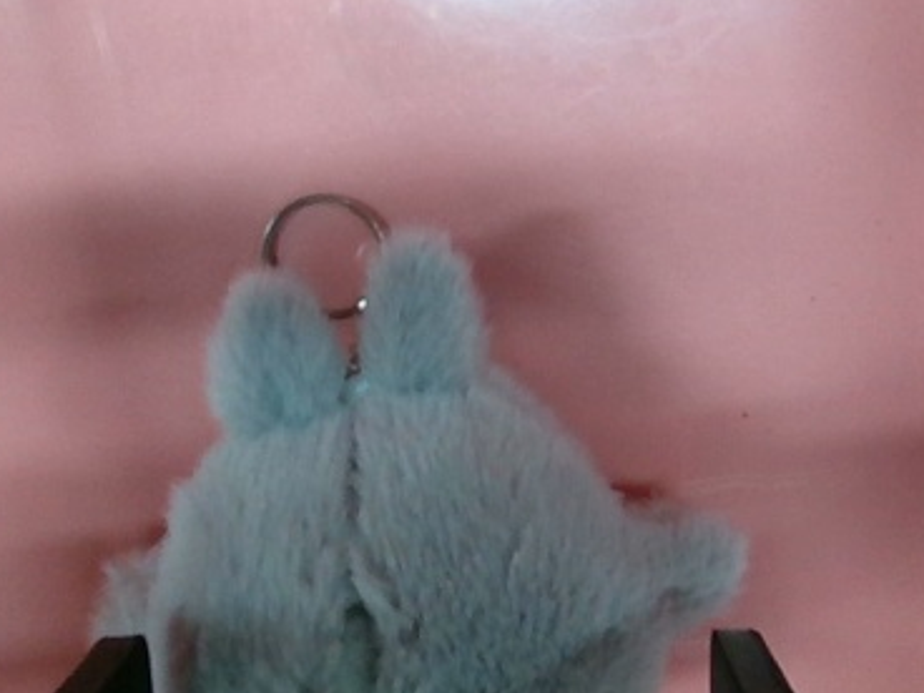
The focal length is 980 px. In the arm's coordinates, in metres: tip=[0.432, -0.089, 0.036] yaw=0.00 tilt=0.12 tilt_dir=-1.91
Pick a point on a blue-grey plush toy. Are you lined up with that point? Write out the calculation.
Blue-grey plush toy: pixel (418, 649)
Spot straight below the gripper: (431, 653)
Error right in the picture ~ 0.001 m
Error up in the picture ~ 0.016 m
Picture right, in the arm's axes = (cos(yaw), sin(yaw)) = (cos(0.00), sin(0.00)) = (1.000, 0.000)
Picture up, in the arm's axes = (-sin(yaw), cos(yaw)) = (0.000, 1.000)
Move = error right * picture right + error up * picture up = 0.001 * (1.000, 0.000) + 0.016 * (0.000, 1.000) = (0.001, 0.016) m
Goal = tip + move = (0.432, -0.089) + (0.001, 0.016) = (0.433, -0.073) m
Length of the move = sqrt(0.001**2 + 0.016**2) = 0.016 m
Lined up (within 0.02 m)? 0.016 < 0.02, so yes
